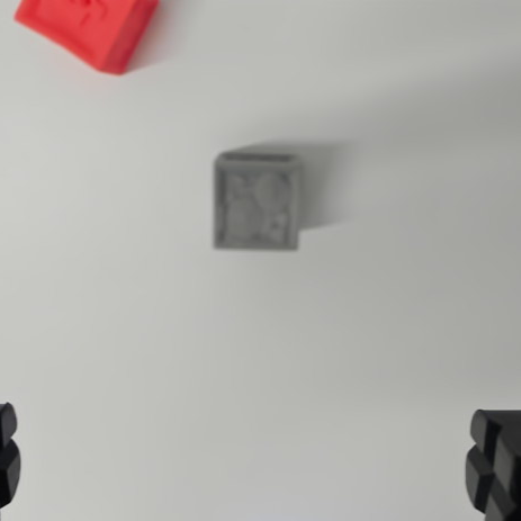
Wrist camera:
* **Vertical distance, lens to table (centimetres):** 39.5
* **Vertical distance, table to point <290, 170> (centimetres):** 5.1
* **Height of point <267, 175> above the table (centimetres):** 5.0
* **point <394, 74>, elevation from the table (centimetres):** 0.0
